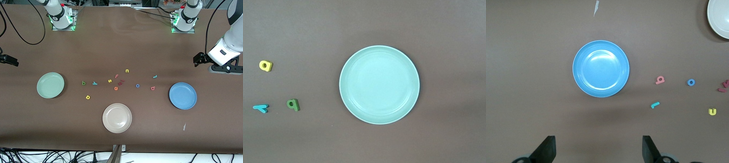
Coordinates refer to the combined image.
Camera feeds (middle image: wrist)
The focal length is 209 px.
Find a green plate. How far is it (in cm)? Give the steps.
Pixel: (380, 85)
Opposite edges: (339, 84), (420, 84)
Apparent span = 420 - 339 = 81 px
Physical span ≈ 20.0 cm
Depth = focal length · physical span / apparent span = 209 · 20.0 / 81 = 51.6 cm
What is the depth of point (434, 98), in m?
0.553
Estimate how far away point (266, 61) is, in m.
0.516
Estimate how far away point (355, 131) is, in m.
0.570
